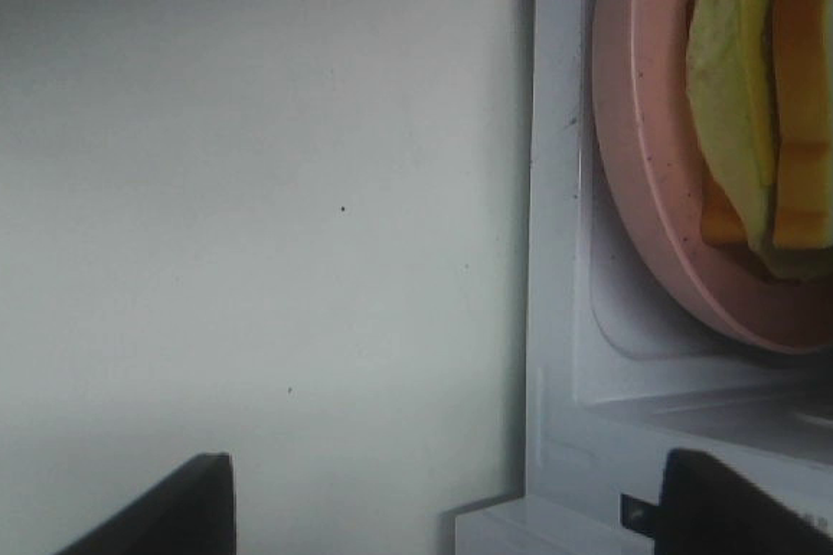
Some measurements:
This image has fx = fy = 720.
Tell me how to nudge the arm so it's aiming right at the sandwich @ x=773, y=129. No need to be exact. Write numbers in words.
one hundred thirty-two millimetres to the right; forty millimetres up

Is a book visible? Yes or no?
no

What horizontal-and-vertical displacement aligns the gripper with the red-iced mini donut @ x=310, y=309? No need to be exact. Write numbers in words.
not found

